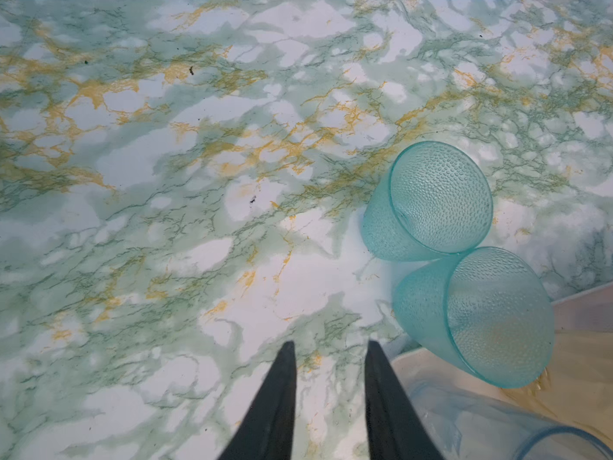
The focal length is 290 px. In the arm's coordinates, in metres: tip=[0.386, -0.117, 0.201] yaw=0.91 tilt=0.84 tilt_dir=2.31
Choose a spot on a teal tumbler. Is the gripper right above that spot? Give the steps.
Teal tumbler: at (411, 195)
Going straight down, the gripper lands at: (288, 325)
Error right in the picture: about 0.074 m
Error up in the picture: about 0.082 m
Picture right, in the arm's axes = (cos(yaw), sin(yaw)) = (cos(0.91), sin(0.91)) = (0.614, 0.790)
Picture up, in the arm's axes = (-sin(yaw), cos(yaw)) = (-0.790, 0.614)
Move = error right * picture right + error up * picture up = 0.074 * (0.614, 0.790) + 0.082 * (-0.790, 0.614) = (-0.019, 0.109) m
Target = tip + move = (0.386, -0.117) + (-0.019, 0.109) = (0.367, -0.008) m
Distance to move = sqrt((-0.019)^2 + 0.109^2) = 0.111 m
Lined up (within 0.02 m)? 0.111 >= 0.02, so no
